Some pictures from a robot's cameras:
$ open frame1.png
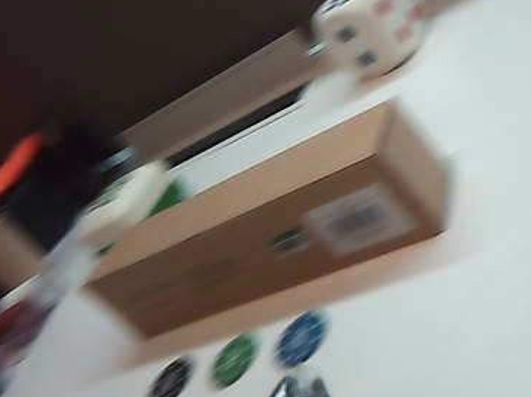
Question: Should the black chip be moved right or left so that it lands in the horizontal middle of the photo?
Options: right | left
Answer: right

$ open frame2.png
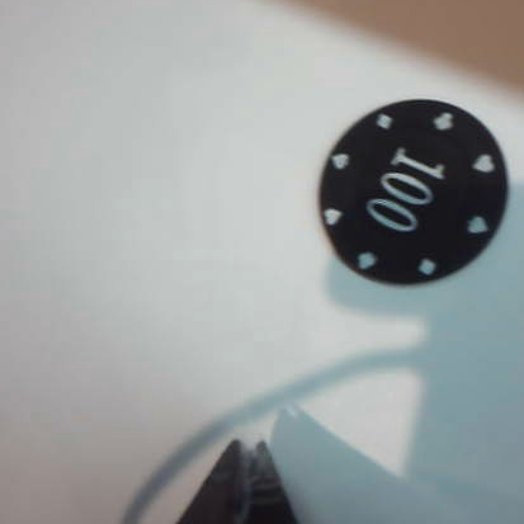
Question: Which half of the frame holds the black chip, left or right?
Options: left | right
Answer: right

